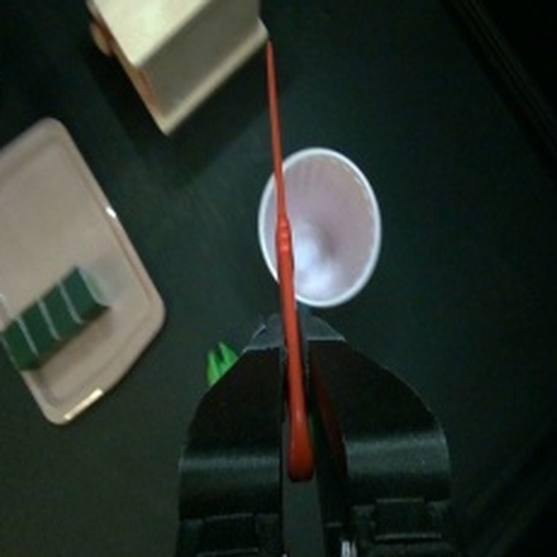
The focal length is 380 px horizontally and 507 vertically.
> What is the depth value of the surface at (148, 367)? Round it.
The camera is 14 in from the surface at (148, 367).
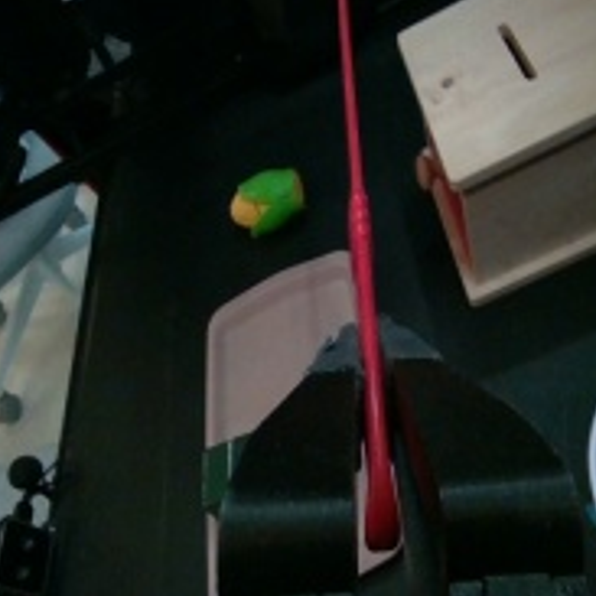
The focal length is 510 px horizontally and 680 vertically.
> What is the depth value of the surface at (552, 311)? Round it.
The camera is 13 in from the surface at (552, 311).
